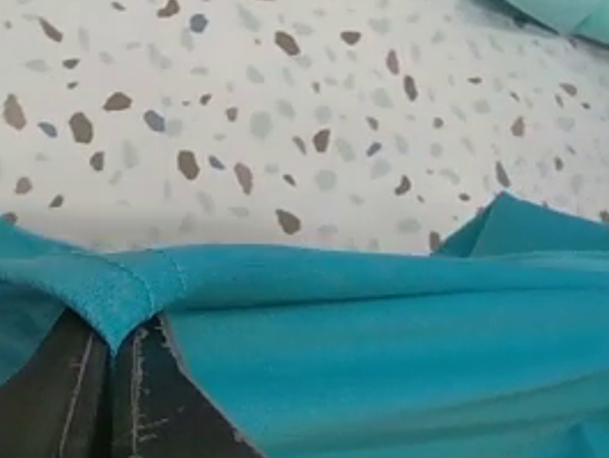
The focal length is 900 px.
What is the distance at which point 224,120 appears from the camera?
1.838 feet

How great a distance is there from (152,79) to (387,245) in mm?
197

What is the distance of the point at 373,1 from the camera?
2.218 feet

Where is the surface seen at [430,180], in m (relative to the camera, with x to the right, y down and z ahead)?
(0.089, -0.036, 0.664)

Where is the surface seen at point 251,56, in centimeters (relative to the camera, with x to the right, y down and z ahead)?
(-3.5, -11.4, 58.8)

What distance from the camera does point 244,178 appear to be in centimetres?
55.8

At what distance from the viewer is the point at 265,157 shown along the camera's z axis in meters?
0.574

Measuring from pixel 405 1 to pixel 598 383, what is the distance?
17.00 inches

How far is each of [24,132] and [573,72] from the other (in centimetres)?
52.2

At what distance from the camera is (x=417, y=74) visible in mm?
685

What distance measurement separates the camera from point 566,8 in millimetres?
760

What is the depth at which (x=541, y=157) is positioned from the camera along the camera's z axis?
0.752 m

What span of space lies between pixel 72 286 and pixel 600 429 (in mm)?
257

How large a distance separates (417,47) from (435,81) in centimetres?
3.0

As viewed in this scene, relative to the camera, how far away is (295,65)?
2.000 ft

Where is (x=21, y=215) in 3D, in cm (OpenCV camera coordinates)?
(-14.9, -0.7, 45.9)

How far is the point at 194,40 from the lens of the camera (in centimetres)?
56.1

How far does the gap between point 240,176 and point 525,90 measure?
1.018ft
